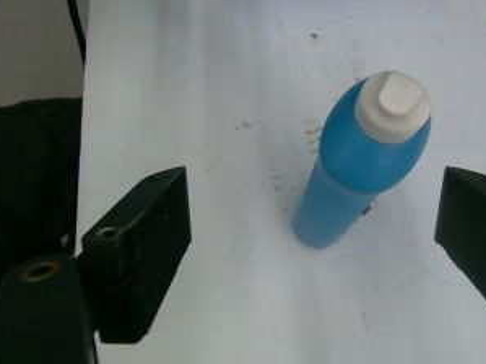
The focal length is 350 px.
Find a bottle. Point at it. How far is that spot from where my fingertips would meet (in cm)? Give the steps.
Where the fingertips would meet: at (308, 189), depth: about 11.2 cm
Bottle: at (376, 132), depth: about 16.1 cm
Ahead = object depth - fingertip depth = 16.1 - 11.2 = 4.9 cm
Right of the fingertips: about 3.5 cm
Down from the fingertips: about -2.3 cm
Straight-line distance = sqrt(ahead^2 + right^2 + down^2) = sqrt(4.9^2 + 3.5^2 + (-2.3)^2) = 6.4 cm
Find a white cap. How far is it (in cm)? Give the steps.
Position in the image: (394, 104)
Edges: (365, 132), (415, 82)
Span in the image = sqrt((415 - 365)^2 + (132 - 82)^2) = 71 px
Real span: about 3.1 cm
Depth = focal length * real span / span in the image = 350 * 3.1 / 71 = 15.3 cm
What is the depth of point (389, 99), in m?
0.151
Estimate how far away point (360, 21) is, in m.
0.430
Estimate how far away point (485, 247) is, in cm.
8.4
